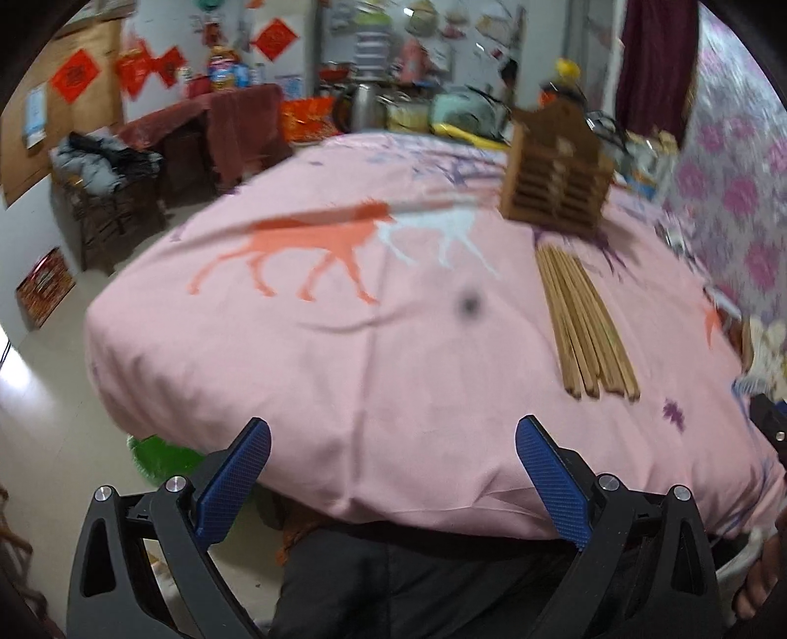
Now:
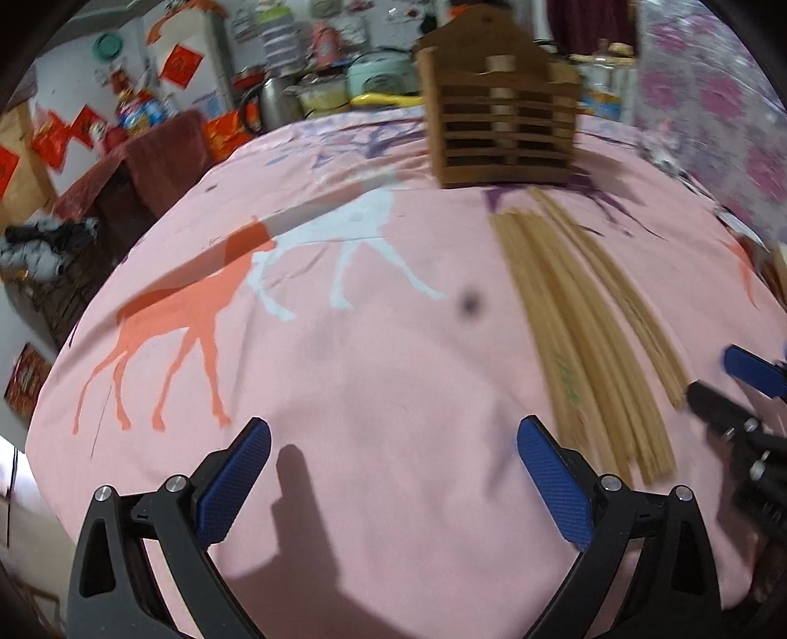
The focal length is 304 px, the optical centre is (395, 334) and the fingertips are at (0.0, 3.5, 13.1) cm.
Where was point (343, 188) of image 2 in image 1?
[440, 200]
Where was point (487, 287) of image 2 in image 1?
[527, 281]
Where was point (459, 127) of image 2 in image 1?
[526, 183]
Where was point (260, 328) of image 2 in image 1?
[394, 264]
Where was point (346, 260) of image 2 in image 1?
[446, 244]
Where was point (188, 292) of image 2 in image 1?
[323, 229]
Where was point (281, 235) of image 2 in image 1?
[396, 216]
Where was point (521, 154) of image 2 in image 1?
[562, 211]
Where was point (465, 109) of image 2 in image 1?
[533, 172]
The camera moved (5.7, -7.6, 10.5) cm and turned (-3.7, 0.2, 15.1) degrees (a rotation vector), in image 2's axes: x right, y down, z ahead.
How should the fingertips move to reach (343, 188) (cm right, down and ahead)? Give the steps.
Match in image 1: (440, 200)
Lens distortion: too large to triangulate
Depth ≈ 26.0 cm
Right of the camera ≈ -4.9 cm
Down from the camera ≈ -13.9 cm
From the fingertips = (right, down, depth) − fingertips = (-4.9, -13.9, 26.0) − (0.0, 3.5, 13.1) = (-4.9, -17.4, 12.9) cm
Would closing now pinch that exact spot? no
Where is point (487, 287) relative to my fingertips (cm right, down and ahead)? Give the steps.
Match in image 1: (527, 281)
Lens distortion: too large to triangulate
Depth ≈ 16.8 cm
Right of the camera ≈ 5.3 cm
Down from the camera ≈ -2.7 cm
From the fingertips = (right, down, depth) − fingertips = (5.3, -2.7, 16.8) − (0.0, 3.5, 13.1) = (5.3, -6.2, 3.7) cm
Would closing now pinch that exact spot? no
